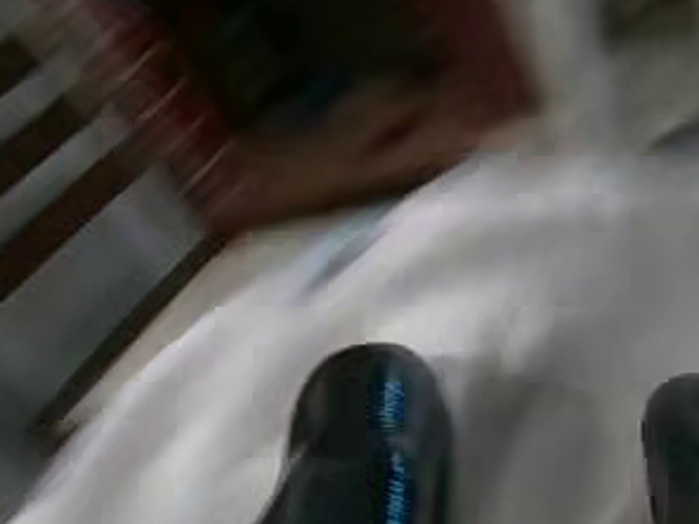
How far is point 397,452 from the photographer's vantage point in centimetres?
7.6

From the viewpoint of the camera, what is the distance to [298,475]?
77 mm

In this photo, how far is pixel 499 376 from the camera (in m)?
0.119

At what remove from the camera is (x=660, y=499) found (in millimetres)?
86

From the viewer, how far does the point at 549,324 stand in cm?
13.0

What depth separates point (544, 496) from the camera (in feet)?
0.334
